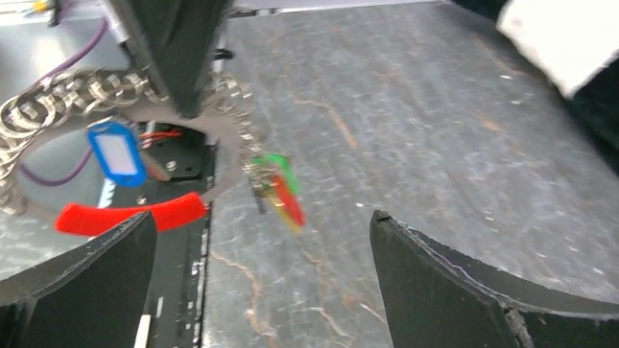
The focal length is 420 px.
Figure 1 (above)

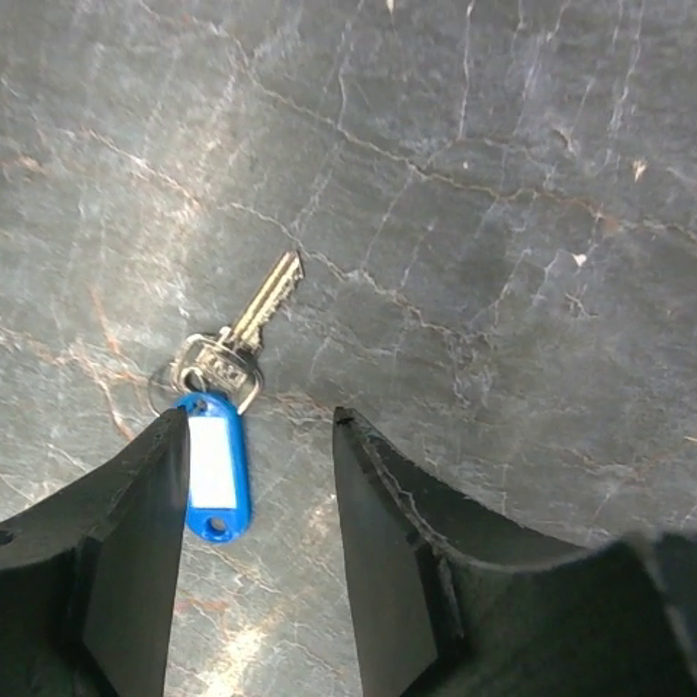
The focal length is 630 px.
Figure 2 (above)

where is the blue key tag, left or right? left
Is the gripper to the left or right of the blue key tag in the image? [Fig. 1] right
